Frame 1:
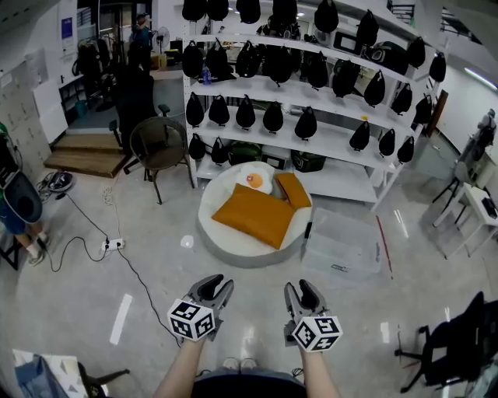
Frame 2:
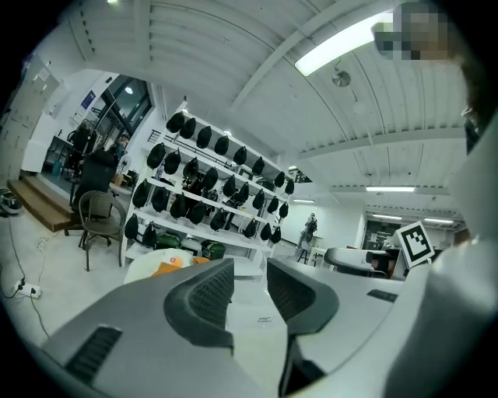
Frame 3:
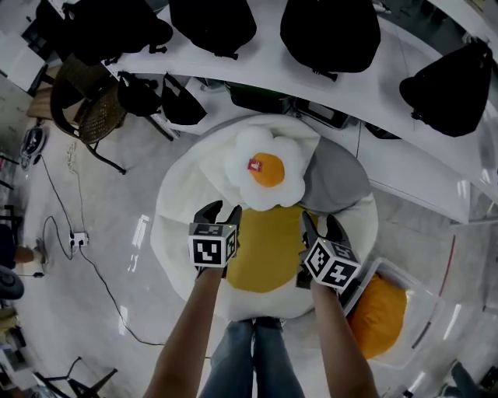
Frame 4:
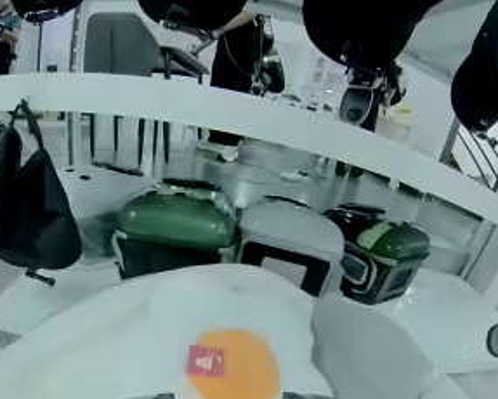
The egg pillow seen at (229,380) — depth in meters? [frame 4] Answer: Around 0.29m.
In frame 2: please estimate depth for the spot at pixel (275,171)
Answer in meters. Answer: Around 1.84m.
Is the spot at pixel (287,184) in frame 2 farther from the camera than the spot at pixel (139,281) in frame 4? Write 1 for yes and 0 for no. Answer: 1
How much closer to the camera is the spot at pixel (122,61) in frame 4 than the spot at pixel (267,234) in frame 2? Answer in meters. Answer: 0.33m.
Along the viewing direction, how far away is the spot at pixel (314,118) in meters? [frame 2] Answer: Around 1.63m.
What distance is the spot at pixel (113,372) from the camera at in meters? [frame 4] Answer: Around 0.27m.
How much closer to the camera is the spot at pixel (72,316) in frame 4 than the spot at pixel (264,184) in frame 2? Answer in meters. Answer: 1.52m.
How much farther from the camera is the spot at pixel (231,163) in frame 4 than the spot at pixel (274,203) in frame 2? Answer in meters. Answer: 0.52m.
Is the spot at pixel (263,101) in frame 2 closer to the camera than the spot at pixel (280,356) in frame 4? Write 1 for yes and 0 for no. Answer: 0
